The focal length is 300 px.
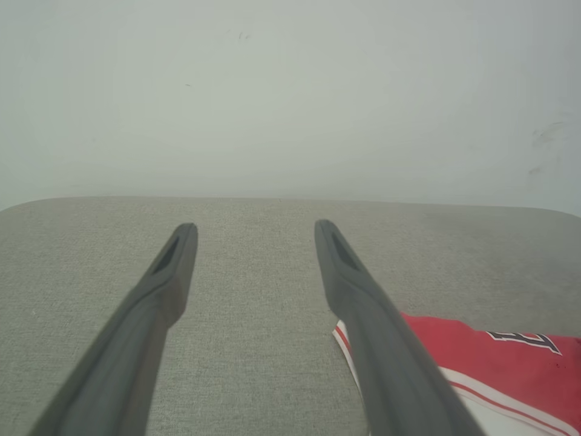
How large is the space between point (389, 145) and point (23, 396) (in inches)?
28.32

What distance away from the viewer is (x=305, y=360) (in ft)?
0.868

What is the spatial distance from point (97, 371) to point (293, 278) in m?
0.299

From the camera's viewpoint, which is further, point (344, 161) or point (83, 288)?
point (344, 161)

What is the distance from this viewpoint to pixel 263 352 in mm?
266

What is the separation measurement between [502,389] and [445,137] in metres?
0.592

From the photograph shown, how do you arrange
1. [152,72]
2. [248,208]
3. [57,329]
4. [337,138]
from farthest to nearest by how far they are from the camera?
[337,138] > [152,72] > [248,208] > [57,329]

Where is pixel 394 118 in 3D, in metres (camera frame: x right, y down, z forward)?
(0.229, -0.220, 0.665)

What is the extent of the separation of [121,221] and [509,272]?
1.768 feet

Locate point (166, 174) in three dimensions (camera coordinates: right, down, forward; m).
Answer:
(-0.289, -0.102, 0.668)

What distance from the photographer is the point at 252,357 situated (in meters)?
0.261

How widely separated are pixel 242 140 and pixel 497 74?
0.570 metres

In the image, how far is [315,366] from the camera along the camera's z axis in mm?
260

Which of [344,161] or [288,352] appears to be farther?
[344,161]

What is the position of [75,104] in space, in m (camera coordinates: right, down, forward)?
(-0.443, -0.235, 0.569)

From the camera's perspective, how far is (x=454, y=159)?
2.412 feet

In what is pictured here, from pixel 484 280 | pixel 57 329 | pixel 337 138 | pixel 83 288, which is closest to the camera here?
pixel 57 329

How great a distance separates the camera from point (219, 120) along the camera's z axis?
62.0cm

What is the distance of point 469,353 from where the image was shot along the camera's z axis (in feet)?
0.901

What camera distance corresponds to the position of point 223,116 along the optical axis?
61.6 centimetres

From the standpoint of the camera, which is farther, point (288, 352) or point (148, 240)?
point (148, 240)

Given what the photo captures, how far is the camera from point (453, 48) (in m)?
0.606

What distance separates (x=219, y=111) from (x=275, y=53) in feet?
0.520
